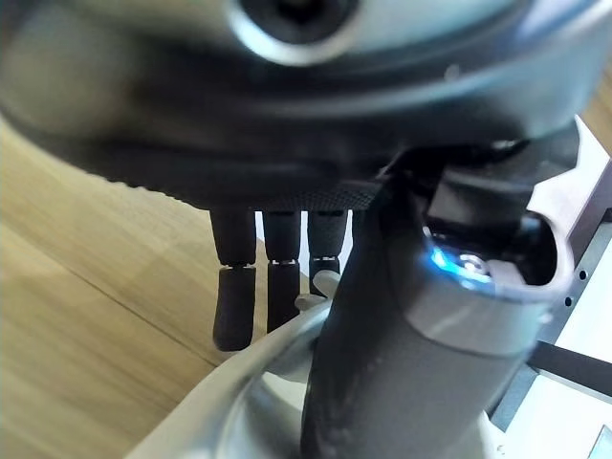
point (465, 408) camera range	6.1 cm
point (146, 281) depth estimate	21.1 cm
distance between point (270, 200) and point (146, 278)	17.8 cm
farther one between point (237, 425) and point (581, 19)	point (237, 425)
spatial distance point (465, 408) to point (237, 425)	6.2 cm
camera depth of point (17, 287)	18.9 cm
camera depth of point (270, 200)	7.8 cm
